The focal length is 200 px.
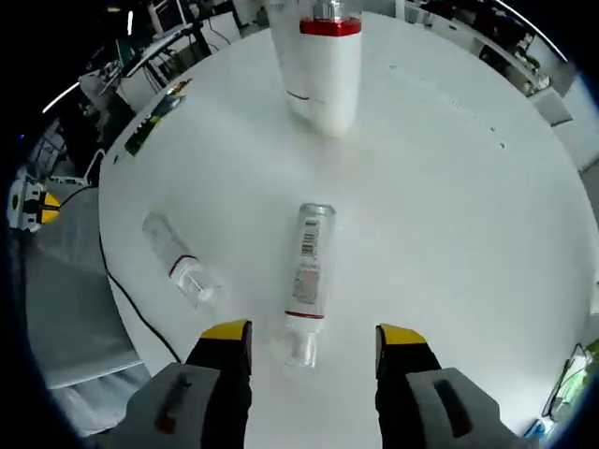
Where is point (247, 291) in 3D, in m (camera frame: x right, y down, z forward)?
(-0.056, 0.049, 0.159)

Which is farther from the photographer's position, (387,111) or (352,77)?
(387,111)

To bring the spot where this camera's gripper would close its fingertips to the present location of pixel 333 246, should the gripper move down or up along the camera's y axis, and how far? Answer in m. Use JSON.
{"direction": "up", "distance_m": 0.046}

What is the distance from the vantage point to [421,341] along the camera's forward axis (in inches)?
2.90

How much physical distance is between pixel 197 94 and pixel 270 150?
25.5cm

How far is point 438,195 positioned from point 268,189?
0.17 meters

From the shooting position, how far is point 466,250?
150mm

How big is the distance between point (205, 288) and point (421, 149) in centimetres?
25.6

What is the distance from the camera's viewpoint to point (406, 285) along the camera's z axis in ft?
0.49

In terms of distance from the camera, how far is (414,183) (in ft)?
0.56

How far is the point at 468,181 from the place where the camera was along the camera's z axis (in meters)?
0.17

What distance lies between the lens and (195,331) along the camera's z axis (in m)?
0.15

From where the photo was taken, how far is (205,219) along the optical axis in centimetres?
18.1

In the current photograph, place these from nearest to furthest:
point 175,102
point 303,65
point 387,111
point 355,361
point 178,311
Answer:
1. point 303,65
2. point 355,361
3. point 178,311
4. point 387,111
5. point 175,102

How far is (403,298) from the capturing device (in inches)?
5.77

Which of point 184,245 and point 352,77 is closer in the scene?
point 352,77

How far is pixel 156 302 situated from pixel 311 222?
196mm

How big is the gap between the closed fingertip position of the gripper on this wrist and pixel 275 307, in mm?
49

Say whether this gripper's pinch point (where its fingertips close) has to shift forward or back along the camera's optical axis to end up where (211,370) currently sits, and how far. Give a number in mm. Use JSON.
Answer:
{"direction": "back", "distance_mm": 73}

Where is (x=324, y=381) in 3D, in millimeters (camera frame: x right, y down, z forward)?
(10, 124, 134)

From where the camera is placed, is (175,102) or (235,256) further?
(175,102)

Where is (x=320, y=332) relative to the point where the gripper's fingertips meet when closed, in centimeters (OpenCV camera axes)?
(-0.5, 2.3, 1.8)

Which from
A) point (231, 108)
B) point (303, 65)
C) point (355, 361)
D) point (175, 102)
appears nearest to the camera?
point (303, 65)

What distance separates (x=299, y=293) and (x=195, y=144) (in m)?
0.23

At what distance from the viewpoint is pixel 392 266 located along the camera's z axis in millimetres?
155

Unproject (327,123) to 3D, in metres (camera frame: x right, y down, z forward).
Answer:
(0.015, -0.108, 0.172)

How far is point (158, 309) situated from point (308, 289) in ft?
0.59
